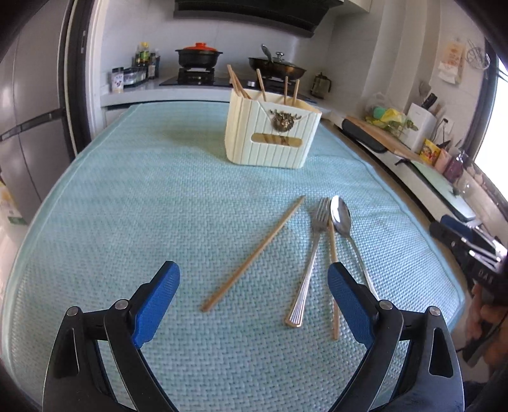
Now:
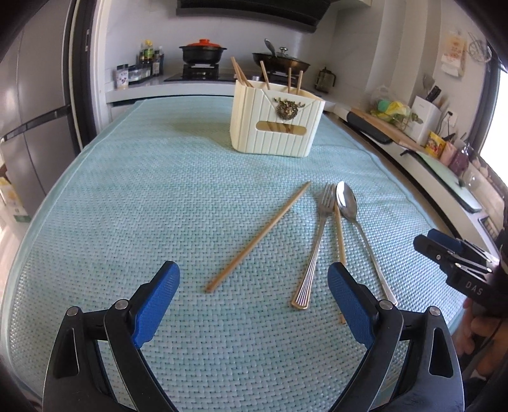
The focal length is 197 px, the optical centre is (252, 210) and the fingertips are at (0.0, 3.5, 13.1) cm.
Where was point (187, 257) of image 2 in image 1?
[183, 276]
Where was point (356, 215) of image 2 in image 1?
[350, 229]
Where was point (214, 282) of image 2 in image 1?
[211, 302]
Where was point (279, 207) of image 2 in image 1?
[274, 224]
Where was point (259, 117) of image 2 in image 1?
[255, 129]
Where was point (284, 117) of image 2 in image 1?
[280, 129]
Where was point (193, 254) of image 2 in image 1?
[189, 272]
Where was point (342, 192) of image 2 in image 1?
[336, 208]
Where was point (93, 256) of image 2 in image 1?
[90, 273]
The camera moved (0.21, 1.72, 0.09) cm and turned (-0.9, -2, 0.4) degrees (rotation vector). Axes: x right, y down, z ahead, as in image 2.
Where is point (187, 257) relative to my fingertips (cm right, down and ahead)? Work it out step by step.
In image 1: (183, 276)
Lens distortion: too large to triangulate
Depth: about 18.1 cm
Right of the camera: about -6.4 cm
Down from the camera: about 4.7 cm
Offset = (right, down, depth) - fingertips = (-6.4, 4.7, 18.1) - (0.0, 3.5, 13.1) = (-6.4, 1.2, 5.0) cm
If I closed now, would that point be between the fingertips? no
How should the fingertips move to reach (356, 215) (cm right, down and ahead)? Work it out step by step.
In image 1: (350, 229)
Lens distortion: too large to triangulate
Depth: about 27.2 cm
Right of the camera: about 16.0 cm
Down from the camera: about 0.8 cm
Offset = (right, down, depth) - fingertips = (16.0, 0.8, 27.2) - (0.0, 3.5, 13.1) = (16.0, -2.7, 14.1) cm
If I closed now, would that point be between the fingertips? no
